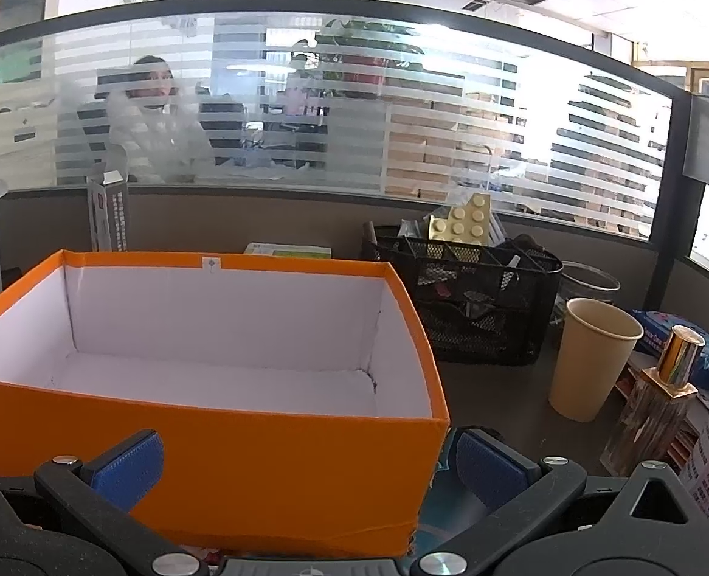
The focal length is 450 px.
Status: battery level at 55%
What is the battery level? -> 55%
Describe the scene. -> An open box with an orange outside and a white inside sits on a desk in front of a gripper with blue pads. Behind and beside it are a black mesh organizer, a tan paper cup and a clear bottle with a gold cap. A striped glass partition runs along the back, with a person visible through it.
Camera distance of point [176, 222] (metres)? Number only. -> 0.49
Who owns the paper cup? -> Can't tell from the photo.
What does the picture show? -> A gripper's view of an office desk with an empty orange box, a black mesh organizer, a paper cup and a gold-capped bottle.
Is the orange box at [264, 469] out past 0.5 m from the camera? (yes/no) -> no
